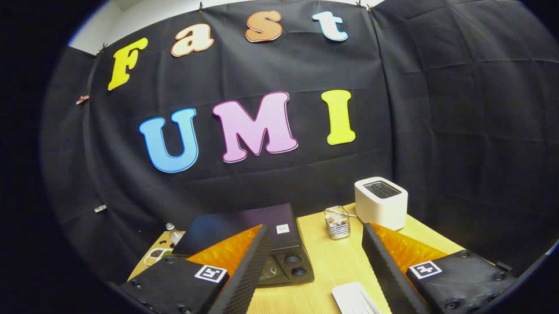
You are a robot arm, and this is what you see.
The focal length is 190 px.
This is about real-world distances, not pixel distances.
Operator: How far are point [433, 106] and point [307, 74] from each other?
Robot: Roughly 67.2 cm in a straight line.
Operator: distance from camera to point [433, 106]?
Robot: Estimated at 67.8 cm.
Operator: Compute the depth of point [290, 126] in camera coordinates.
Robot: Estimated at 86.3 cm.
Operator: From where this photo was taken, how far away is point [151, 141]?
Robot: Roughly 77.5 cm from the viewpoint.
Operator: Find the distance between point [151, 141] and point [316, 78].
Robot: Somewhere around 89.9 cm.
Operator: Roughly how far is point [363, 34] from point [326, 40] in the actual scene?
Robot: ~28.3 cm
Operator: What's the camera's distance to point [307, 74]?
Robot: Estimated at 85.5 cm.
